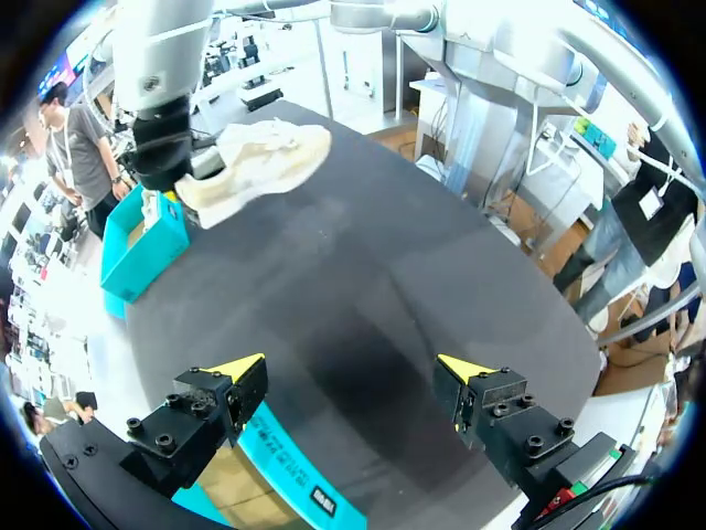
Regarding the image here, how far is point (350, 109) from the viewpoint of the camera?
2117 millimetres

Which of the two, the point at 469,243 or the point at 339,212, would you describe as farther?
the point at 339,212

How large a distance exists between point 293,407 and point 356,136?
2.557 feet

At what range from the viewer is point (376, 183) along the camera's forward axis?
577 mm

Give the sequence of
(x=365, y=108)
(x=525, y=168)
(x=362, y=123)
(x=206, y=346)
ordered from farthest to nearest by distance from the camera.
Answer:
(x=365, y=108) → (x=362, y=123) → (x=525, y=168) → (x=206, y=346)

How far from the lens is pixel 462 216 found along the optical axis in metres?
0.512

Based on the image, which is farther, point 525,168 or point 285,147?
point 525,168

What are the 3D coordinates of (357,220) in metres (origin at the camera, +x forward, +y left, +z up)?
(0.526, -0.016, 0.114)

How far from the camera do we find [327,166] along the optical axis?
0.625 meters

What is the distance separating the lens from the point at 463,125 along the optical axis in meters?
0.635

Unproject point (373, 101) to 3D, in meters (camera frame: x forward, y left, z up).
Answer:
(2.192, -0.262, 1.967)

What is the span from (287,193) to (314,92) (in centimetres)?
302.6

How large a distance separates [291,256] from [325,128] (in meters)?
0.538

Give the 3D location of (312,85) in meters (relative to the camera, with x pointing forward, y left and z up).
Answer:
(2.709, 0.582, 2.815)

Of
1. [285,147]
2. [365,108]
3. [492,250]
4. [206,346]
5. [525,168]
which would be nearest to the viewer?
[285,147]

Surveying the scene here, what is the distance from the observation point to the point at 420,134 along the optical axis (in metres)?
1.291

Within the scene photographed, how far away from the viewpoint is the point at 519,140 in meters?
0.549

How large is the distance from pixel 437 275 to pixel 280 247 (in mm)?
345

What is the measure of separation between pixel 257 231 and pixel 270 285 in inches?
6.19

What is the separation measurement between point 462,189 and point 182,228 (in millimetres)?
1017

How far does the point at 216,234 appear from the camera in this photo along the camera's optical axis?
1.803 ft

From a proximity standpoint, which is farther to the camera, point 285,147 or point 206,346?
point 206,346

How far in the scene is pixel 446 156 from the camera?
85.7 cm
